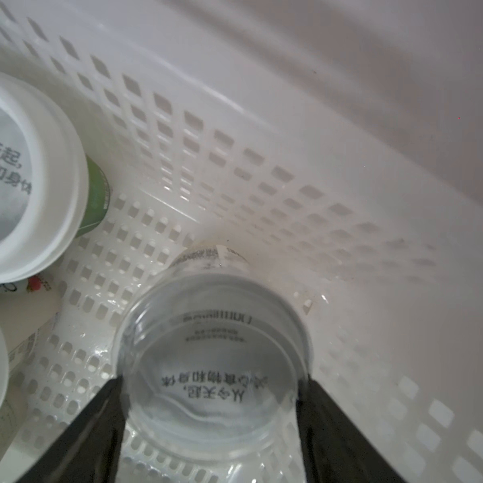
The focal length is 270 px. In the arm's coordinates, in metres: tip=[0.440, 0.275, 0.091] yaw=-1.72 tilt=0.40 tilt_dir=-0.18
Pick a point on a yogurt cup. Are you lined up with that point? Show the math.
Yogurt cup: pixel (211, 335)
Where the gripper would land: (207, 394)
Error right in the image: about 0.000 m
Error up in the image: about 0.024 m
Image right, in the arm's axes = (cos(yaw), sin(yaw)) = (cos(-1.72), sin(-1.72)) = (-0.149, -0.989)
Image up, in the arm's axes = (-sin(yaw), cos(yaw)) = (0.989, -0.149)
Move = error right * image right + error up * image up = 0.000 * (-0.149, -0.989) + 0.024 * (0.989, -0.149) = (0.024, -0.004) m
Goal = tip + move = (0.440, 0.275) + (0.024, -0.004) = (0.464, 0.271) m
Length of the move = sqrt(0.024^2 + (-0.004)^2) = 0.024 m
Lined up (within 0.02 m)? 0.024 >= 0.02, so no
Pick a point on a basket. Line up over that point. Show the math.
Basket: pixel (258, 168)
Where the gripper would land: (207, 394)
Error right in the image: about 0.016 m
Error up in the image: about 0.073 m
Image right, in the arm's axes = (cos(yaw), sin(yaw)) = (cos(-1.72), sin(-1.72)) = (-0.149, -0.989)
Image up, in the arm's axes = (-sin(yaw), cos(yaw)) = (0.989, -0.149)
Move = error right * image right + error up * image up = 0.016 * (-0.149, -0.989) + 0.073 * (0.989, -0.149) = (0.070, -0.027) m
Goal = tip + move = (0.440, 0.275) + (0.070, -0.027) = (0.510, 0.248) m
Length of the move = sqrt(0.070^2 + (-0.027)^2) = 0.075 m
Lined up before moving (within 0.02 m)? 0.075 >= 0.02, so no
